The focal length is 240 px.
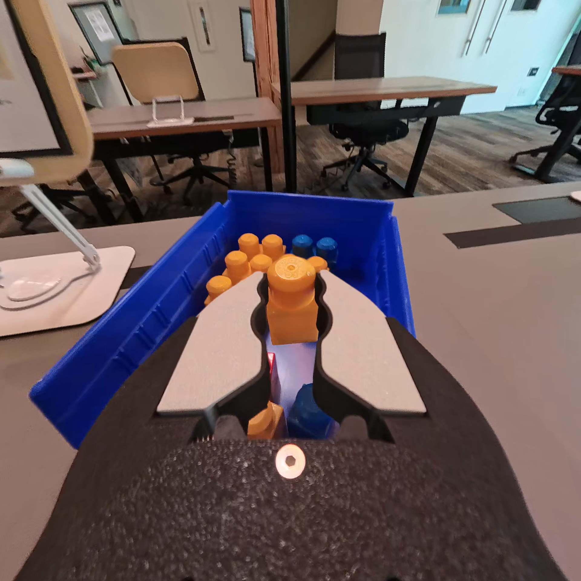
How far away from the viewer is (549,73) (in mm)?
4098

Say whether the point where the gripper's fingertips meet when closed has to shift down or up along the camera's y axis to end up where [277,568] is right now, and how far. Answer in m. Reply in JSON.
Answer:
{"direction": "down", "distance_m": 0.051}

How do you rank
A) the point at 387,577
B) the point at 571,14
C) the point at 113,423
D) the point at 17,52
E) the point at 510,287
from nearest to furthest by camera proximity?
1. the point at 387,577
2. the point at 113,423
3. the point at 17,52
4. the point at 510,287
5. the point at 571,14

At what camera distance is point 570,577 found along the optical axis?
0.489 ft

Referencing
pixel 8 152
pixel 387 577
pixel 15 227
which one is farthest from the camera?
pixel 15 227

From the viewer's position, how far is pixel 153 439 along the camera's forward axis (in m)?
0.057

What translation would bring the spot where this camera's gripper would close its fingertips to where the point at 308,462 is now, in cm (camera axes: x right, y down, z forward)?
(0.4, 4.4, -9.4)

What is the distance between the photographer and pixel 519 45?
3.754 meters

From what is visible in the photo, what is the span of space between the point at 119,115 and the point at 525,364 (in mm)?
2105

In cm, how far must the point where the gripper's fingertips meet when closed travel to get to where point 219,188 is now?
247.2

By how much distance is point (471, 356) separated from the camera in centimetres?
25.9

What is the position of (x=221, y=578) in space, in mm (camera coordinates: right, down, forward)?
(-10, 43, 37)

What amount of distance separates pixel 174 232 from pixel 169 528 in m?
0.477

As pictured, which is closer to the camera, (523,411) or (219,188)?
(523,411)

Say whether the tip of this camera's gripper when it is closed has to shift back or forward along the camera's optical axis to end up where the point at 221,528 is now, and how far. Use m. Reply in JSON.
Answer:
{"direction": "back", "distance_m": 0.103}

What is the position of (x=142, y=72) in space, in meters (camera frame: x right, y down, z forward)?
(-0.715, -1.058, 1.181)

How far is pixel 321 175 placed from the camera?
243.6 cm

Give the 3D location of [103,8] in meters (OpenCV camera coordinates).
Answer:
(-1.304, -1.963, 1.698)

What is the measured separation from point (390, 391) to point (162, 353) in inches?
2.77

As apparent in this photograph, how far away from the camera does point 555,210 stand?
1.628ft

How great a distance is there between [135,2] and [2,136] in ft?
23.206

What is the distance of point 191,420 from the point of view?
0.061 metres

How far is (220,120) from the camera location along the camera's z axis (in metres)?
1.316

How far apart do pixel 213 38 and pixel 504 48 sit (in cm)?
520.8

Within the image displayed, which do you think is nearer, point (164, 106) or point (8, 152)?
point (8, 152)

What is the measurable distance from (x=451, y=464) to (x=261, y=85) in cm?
264.1

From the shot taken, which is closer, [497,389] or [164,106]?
[497,389]
